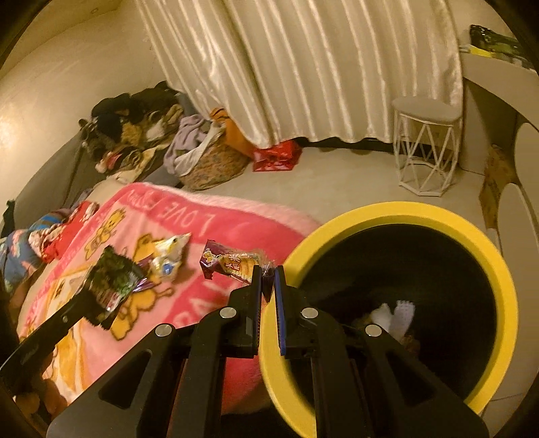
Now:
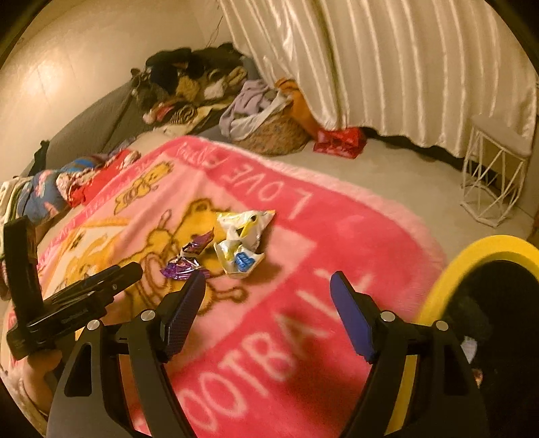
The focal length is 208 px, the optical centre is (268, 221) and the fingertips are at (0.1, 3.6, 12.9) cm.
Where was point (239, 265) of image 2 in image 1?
[166, 272]
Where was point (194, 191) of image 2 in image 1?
[139, 230]
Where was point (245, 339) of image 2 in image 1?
[174, 318]
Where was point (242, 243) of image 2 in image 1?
[167, 258]
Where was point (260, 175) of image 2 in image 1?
[183, 208]
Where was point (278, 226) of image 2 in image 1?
[193, 243]
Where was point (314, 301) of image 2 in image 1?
[214, 286]
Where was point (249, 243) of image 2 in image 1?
[173, 257]
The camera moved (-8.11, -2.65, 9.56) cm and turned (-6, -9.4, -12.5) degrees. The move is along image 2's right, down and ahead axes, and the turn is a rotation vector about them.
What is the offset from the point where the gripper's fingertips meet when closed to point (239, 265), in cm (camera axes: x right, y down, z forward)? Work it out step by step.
Match in image 1: (166, 272)
Lens distortion: too large to triangulate
Depth by eye ≈ 18.9 cm
Right of the camera = (x − centre x) × depth ÷ focal length = (239 − 268) × 18.9 ÷ 208 = -2.6 cm
Down from the camera = (y − centre y) × depth ÷ focal length = (265 − 221) × 18.9 ÷ 208 = 4.0 cm
Offset = (right, down, depth) − fingertips = (-2.6, 4.0, 18.9) − (0.1, 3.6, 12.9) = (-2.7, 0.4, 6.0) cm
Between the fingers? no
